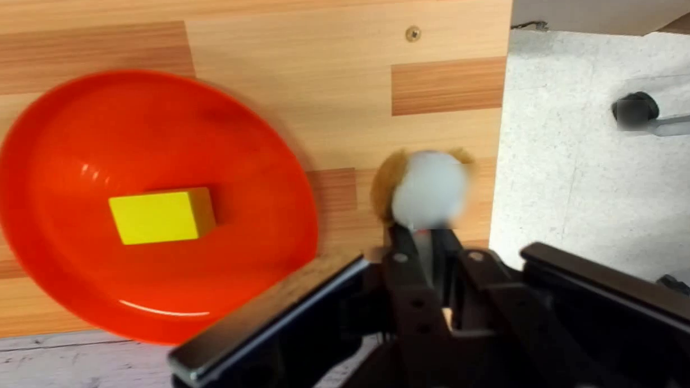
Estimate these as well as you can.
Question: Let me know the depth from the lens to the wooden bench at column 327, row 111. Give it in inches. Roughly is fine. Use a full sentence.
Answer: Measured from the camera, the wooden bench at column 327, row 111 is 10 in away.

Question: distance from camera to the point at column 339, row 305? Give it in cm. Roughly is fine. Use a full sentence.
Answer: From the viewpoint of this photo, the point at column 339, row 305 is 11 cm away.

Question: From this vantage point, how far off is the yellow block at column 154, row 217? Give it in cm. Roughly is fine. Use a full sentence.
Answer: Looking through the camera, the yellow block at column 154, row 217 is about 22 cm away.

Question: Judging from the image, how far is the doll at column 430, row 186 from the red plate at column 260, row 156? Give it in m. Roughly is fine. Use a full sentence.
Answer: A straight line from the doll at column 430, row 186 to the red plate at column 260, row 156 would be 0.13 m long.

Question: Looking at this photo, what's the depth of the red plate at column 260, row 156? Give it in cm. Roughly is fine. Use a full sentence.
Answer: From the viewpoint of this photo, the red plate at column 260, row 156 is 25 cm away.

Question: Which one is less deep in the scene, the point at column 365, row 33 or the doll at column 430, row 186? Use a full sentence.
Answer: Of the point at column 365, row 33 and the doll at column 430, row 186, nearest the camera position is the doll at column 430, row 186.

